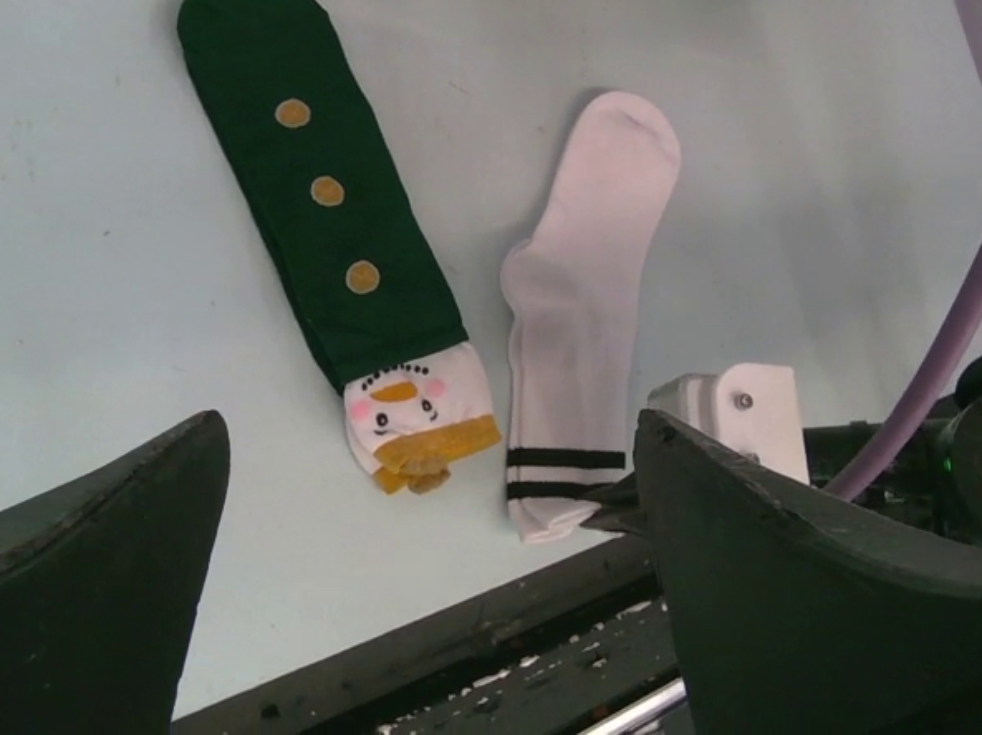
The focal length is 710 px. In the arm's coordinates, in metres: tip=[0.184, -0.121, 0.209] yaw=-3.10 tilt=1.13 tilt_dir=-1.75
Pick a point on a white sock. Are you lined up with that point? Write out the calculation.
White sock: at (572, 270)
Spot straight below the gripper: (254, 458)
Gap right in the picture ≈ 0.180 m
Gap up in the picture ≈ 0.112 m
Picture right, in the arm's axes = (cos(yaw), sin(yaw)) = (cos(-3.10), sin(-3.10)) = (-0.999, -0.042)
Picture up, in the arm's axes = (-sin(yaw), cos(yaw)) = (0.042, -0.999)
Move = gap right × picture right + gap up × picture up = 0.180 × (-0.999, -0.042) + 0.112 × (0.042, -0.999) = (-0.175, -0.119) m
Target = tip + move = (0.184, -0.121) + (-0.175, -0.119) = (0.009, -0.240) m
Distance to move = √((-0.175)² + (-0.119)²) = 0.212 m
Lined up (within 0.02 m)? 0.212 ≥ 0.02, so no
